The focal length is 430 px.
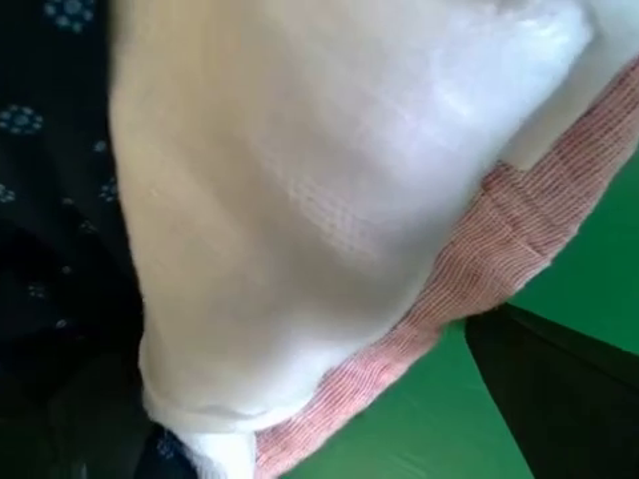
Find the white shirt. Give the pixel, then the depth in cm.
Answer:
(305, 200), 6.2 cm

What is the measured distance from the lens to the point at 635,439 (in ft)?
0.226

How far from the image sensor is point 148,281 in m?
0.069

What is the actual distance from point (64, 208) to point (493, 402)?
107 millimetres

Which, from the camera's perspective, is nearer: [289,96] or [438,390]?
[289,96]

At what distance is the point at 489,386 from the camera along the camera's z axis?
104mm

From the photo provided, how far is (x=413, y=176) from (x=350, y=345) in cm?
3.1

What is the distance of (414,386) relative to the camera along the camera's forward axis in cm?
11.7

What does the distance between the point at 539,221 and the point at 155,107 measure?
0.233 ft

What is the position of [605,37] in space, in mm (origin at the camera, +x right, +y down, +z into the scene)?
(41, -29, 64)

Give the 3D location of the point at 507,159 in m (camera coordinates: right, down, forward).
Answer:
(0.034, -0.014, 0.079)

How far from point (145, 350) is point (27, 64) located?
1.94 inches

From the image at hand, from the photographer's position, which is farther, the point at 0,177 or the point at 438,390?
the point at 438,390

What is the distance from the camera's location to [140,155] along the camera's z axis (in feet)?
0.206

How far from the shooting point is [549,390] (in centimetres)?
8.6

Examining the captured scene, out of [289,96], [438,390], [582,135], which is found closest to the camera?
[289,96]

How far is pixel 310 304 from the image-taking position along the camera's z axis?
0.069 meters

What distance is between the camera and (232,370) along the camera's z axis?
71mm
